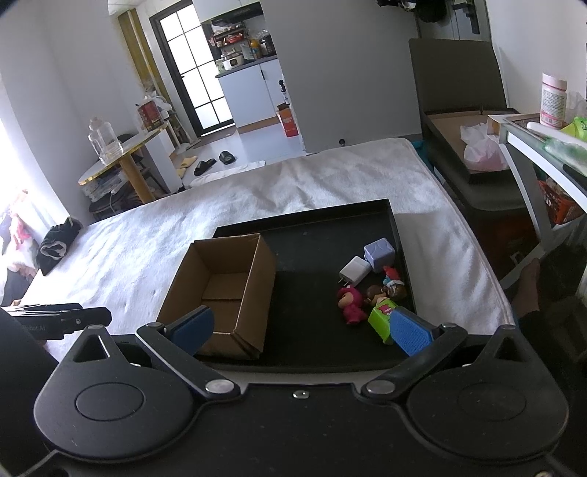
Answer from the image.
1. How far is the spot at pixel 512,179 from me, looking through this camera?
about 0.50 metres
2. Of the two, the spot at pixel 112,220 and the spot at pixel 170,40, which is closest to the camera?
the spot at pixel 112,220
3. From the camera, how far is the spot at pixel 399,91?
about 1.41 metres
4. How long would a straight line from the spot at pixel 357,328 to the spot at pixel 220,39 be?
about 3.19 metres
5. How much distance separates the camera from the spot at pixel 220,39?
about 2.30 metres
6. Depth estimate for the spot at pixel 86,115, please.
about 1.32 metres
